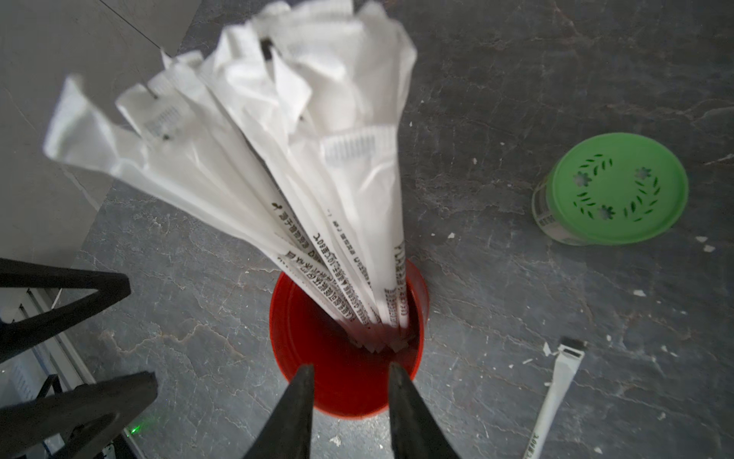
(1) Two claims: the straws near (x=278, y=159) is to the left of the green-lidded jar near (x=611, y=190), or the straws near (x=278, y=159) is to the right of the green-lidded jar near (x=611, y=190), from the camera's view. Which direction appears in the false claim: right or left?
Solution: right
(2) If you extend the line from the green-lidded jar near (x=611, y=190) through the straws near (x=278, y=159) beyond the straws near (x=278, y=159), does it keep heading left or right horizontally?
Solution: left
